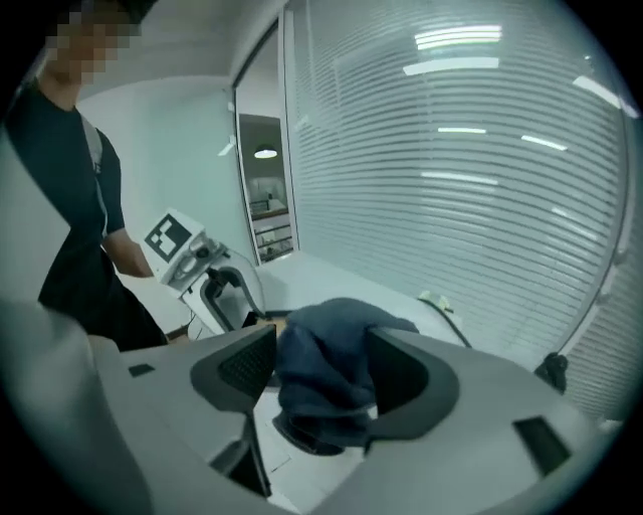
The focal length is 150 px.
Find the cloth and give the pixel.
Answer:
(327, 376)

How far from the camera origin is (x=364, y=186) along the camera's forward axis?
454 millimetres

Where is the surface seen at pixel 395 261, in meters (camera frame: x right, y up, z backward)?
(0.228, -0.025, -0.445)

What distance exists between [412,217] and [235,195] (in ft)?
4.829

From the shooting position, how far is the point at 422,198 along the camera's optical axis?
0.341m

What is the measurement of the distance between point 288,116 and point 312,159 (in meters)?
0.285

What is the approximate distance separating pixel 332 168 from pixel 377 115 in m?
0.236

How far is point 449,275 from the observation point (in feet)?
1.093

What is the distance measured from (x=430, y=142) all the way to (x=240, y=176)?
151.7 cm

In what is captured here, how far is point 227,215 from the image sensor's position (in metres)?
1.264

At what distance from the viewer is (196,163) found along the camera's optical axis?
0.966 metres

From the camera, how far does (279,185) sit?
2.816 meters

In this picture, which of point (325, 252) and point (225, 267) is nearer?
point (225, 267)

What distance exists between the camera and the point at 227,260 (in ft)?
0.661

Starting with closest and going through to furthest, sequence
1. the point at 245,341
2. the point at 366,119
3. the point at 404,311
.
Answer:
the point at 245,341, the point at 404,311, the point at 366,119

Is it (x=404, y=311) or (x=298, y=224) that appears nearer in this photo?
(x=404, y=311)

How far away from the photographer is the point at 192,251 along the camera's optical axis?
16.5 cm

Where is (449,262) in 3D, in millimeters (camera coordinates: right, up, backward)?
(332, -24, -327)
